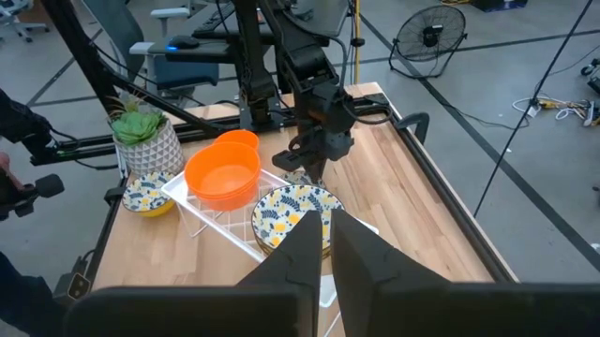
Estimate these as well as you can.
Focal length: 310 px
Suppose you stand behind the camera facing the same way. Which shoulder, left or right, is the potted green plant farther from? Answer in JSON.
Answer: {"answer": "right"}
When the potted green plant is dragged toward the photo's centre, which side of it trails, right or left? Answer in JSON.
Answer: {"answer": "left"}
